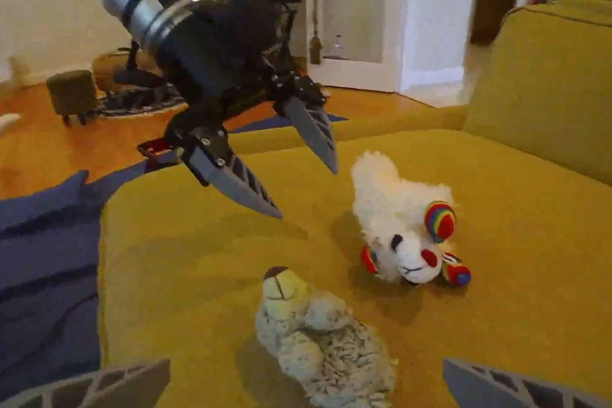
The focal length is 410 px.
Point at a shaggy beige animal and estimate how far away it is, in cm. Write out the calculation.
Location: (334, 354)
Opposite edges: (311, 403), (378, 336)
Size in the image = √((378 − 311)² + (403 − 336)²) = 95 px
True size ≈ 5.5 cm
Depth = focal length × true size / size in the image = 410 × 5.5 / 95 = 23.7 cm
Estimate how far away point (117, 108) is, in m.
3.123
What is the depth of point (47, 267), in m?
1.479
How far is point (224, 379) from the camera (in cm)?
27.6
